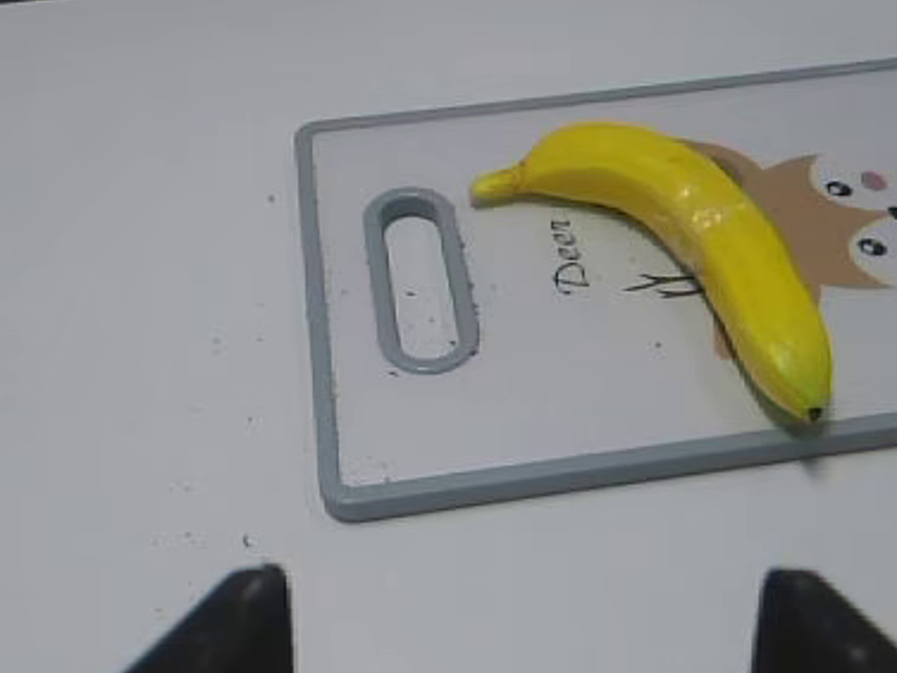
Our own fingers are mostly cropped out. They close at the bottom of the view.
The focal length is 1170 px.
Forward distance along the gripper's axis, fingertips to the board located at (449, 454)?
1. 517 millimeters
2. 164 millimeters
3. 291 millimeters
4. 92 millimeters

3

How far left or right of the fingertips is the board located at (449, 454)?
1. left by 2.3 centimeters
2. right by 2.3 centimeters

1

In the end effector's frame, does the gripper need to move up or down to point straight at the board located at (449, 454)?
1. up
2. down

2

